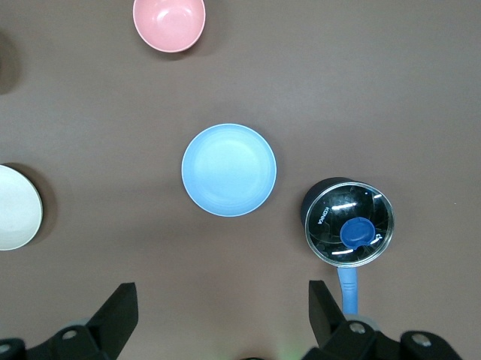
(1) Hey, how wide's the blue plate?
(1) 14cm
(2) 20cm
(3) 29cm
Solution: 2
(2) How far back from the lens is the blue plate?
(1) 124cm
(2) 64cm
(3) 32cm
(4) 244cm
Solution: 2
